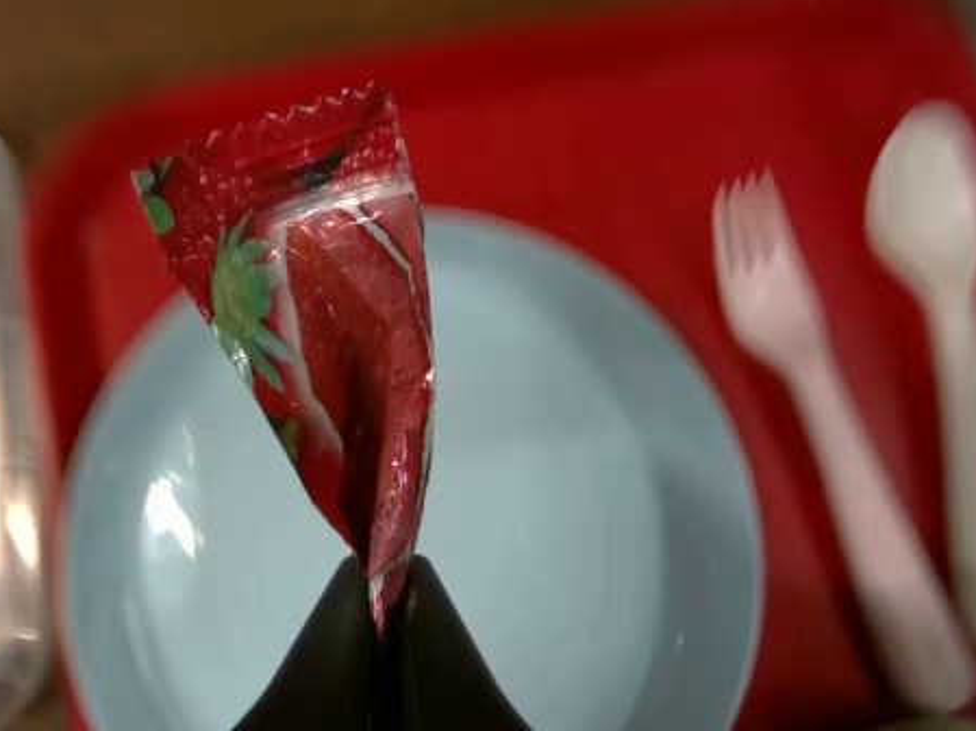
The hand is nearer to either the white fork or the plate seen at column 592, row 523, and that one is the plate.
